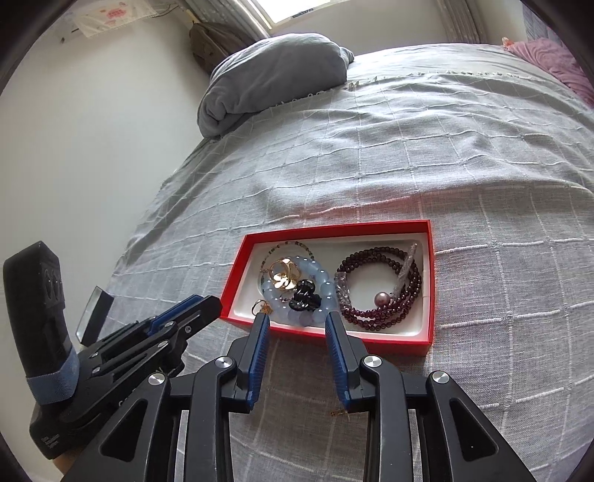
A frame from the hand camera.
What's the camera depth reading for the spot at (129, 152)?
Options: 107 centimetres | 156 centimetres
107 centimetres
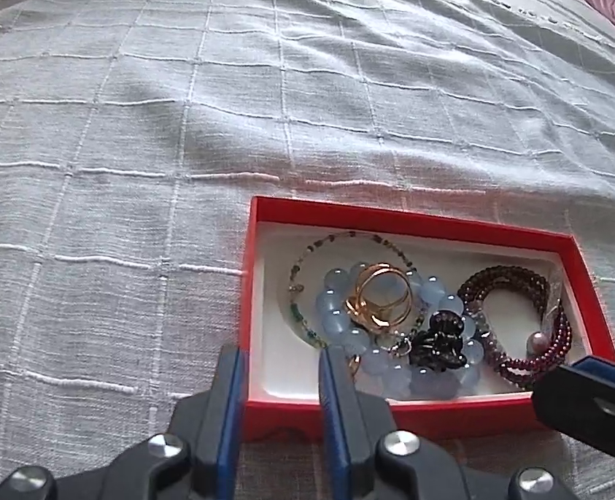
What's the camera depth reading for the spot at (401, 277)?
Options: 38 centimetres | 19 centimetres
19 centimetres
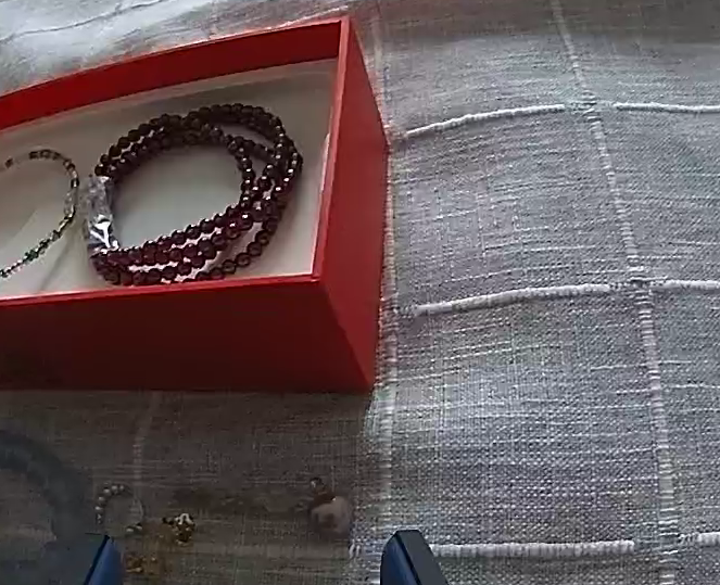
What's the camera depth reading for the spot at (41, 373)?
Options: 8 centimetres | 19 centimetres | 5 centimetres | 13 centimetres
19 centimetres
